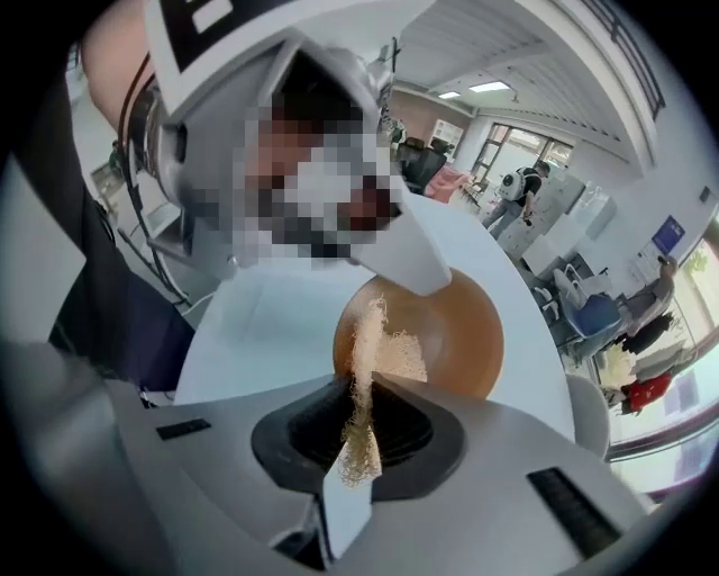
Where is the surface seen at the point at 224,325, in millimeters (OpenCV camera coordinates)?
(-181, 48, 180)

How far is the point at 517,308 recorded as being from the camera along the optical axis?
0.980 feet

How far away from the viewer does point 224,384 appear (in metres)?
0.143

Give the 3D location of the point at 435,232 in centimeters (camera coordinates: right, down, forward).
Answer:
(18.4, -14.6, 40.5)

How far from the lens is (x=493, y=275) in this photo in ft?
1.148

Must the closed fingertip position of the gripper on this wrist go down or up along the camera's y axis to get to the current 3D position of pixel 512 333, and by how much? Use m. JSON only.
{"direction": "down", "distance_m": 0.032}

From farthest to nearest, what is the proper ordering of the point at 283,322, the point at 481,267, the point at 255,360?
1. the point at 481,267
2. the point at 283,322
3. the point at 255,360

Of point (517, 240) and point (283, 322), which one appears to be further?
point (517, 240)

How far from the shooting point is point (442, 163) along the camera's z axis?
5.109ft

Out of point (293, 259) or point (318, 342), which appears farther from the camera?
point (293, 259)

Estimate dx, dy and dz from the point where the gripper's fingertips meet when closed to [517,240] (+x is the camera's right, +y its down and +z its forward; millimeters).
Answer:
(2780, -931, 2265)

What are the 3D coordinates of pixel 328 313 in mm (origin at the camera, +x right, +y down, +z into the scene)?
(-46, 32, 219)

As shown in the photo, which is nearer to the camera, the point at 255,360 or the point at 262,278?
the point at 255,360

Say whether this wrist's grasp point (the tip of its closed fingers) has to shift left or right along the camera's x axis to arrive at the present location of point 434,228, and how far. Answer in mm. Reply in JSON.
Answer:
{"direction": "right", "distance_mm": 193}

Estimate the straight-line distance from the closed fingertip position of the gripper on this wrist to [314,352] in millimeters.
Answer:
96

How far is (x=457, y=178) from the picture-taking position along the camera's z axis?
7.570 ft

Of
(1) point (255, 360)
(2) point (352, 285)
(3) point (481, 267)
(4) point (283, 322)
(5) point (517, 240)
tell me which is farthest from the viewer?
(5) point (517, 240)

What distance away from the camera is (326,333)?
202 millimetres

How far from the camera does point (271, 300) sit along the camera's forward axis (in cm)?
21.4

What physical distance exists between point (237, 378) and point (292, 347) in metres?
0.074

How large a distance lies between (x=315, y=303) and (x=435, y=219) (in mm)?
421

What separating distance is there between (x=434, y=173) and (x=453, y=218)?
1.685 meters

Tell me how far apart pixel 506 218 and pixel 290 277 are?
3.254 m

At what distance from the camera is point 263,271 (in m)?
0.240

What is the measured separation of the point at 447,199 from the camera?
2.496 meters

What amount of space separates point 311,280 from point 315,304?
0.041m

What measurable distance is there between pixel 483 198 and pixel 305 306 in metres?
4.779
